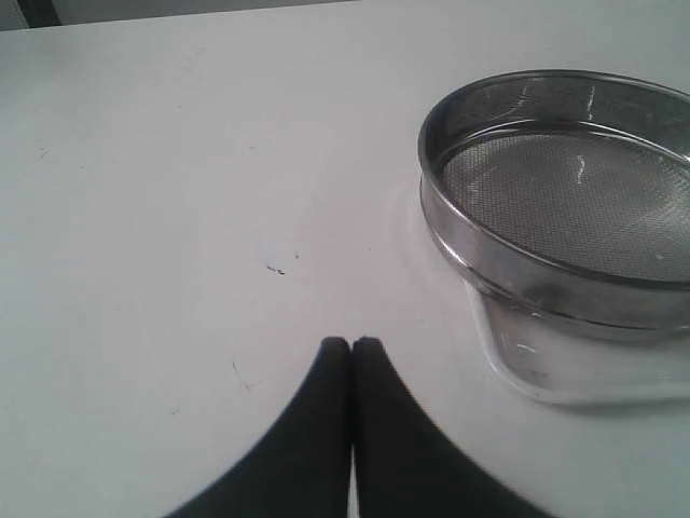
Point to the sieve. (560, 200)
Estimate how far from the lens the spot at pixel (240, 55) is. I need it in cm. 56.8
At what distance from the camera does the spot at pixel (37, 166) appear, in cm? 42.7
